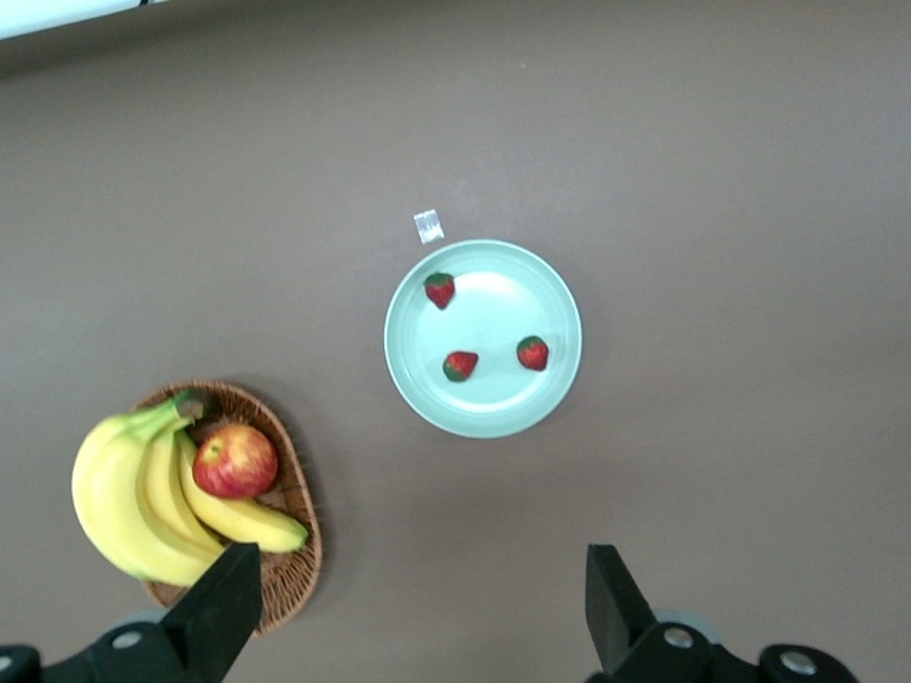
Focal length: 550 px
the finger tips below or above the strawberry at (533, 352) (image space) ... Below
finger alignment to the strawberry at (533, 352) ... Right by 0.081 meters, up by 0.024 meters
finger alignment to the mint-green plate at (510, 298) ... Right by 0.061 meters, up by 0.077 meters
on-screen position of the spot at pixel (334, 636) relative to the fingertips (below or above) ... Below
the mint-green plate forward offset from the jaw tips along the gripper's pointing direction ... 0.412 meters
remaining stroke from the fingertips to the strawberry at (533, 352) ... 0.382 meters
